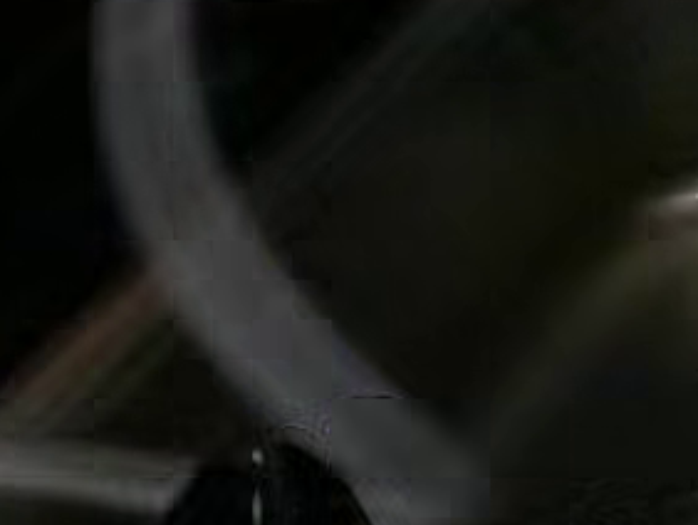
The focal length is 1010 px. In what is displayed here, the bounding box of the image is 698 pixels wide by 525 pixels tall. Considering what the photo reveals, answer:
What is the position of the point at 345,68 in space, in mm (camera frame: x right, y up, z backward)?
(-4, 92, -489)

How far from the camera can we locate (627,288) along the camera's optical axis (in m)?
0.60

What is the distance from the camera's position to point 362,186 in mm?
485

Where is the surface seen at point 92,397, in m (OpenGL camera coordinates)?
(-0.105, -0.054, -0.396)

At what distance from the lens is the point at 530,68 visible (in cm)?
54.5

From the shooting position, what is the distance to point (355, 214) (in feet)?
1.58

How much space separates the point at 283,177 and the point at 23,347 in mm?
139

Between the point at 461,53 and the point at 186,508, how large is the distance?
0.45 m

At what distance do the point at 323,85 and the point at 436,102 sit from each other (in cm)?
6.1

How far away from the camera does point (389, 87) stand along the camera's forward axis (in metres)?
0.49

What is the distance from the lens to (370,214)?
489 millimetres

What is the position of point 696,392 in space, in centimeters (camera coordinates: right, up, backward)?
(17.5, -6.7, -54.4)

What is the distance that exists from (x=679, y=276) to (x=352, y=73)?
234mm

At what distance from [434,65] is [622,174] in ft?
0.52

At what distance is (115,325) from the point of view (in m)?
0.41

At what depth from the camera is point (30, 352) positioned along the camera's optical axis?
1.326 feet

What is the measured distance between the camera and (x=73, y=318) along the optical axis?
41.2 cm
